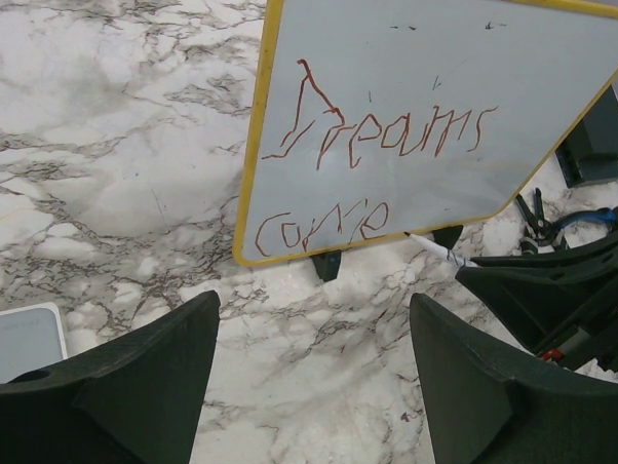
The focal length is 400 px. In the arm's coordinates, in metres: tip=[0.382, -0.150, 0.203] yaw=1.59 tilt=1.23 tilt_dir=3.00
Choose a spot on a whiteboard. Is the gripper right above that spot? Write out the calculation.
Whiteboard: pixel (407, 115)
Spot straight below the gripper: (225, 345)
Offset right in the picture ≈ 0.080 m
Offset up in the picture ≈ 0.135 m
Picture right, in the arm's axes = (cos(yaw), sin(yaw)) = (cos(1.59), sin(1.59)) = (-0.019, 1.000)
Picture up, in the arm's axes = (-sin(yaw), cos(yaw)) = (-1.000, -0.019)
Move = offset right × picture right + offset up × picture up = 0.080 × (-0.019, 1.000) + 0.135 × (-1.000, -0.019) = (-0.137, 0.077) m
New position = tip + move = (0.382, -0.150) + (-0.137, 0.077) = (0.245, -0.073) m
Length of the move = √((-0.137)² + 0.077²) = 0.157 m
Lined up (within 0.02 m)? 0.157 ≥ 0.02, so no
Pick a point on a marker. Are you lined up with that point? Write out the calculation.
Marker: pixel (441, 252)
Spot straight below the gripper: (225, 345)
Offset right in the picture ≈ 0.164 m
Offset up in the picture ≈ 0.078 m
Picture right, in the arm's axes = (cos(yaw), sin(yaw)) = (cos(1.59), sin(1.59)) = (-0.019, 1.000)
Picture up, in the arm's axes = (-sin(yaw), cos(yaw)) = (-1.000, -0.019)
Move = offset right × picture right + offset up × picture up = 0.164 × (-0.019, 1.000) + 0.078 × (-1.000, -0.019) = (-0.081, 0.163) m
New position = tip + move = (0.382, -0.150) + (-0.081, 0.163) = (0.301, 0.013) m
Length of the move = √((-0.081)² + 0.163²) = 0.182 m
Lined up (within 0.02 m)? 0.182 ≥ 0.02, so no
